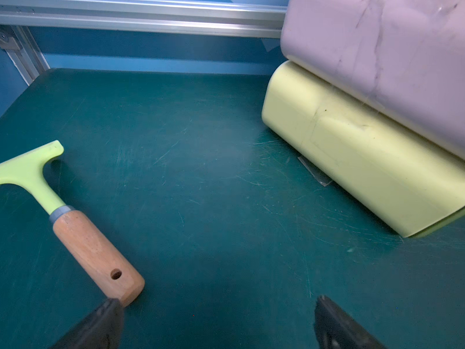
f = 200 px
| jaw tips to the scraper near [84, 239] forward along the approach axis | 4.6 centimetres |
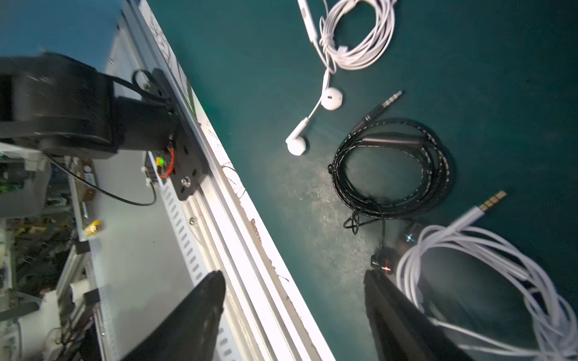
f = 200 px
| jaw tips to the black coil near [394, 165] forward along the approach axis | 7.1 centimetres |
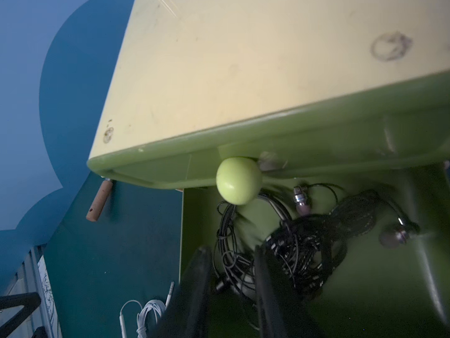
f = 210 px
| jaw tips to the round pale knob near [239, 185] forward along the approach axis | 1.8 centimetres |
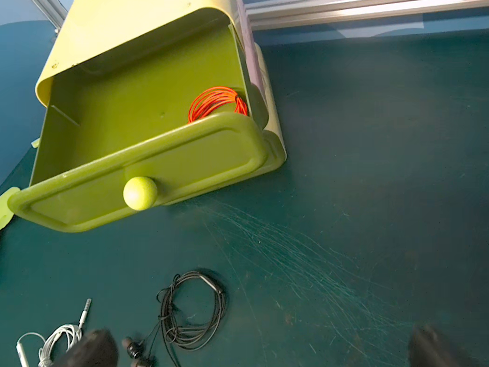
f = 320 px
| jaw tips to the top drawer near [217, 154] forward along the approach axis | 15.1 centimetres |
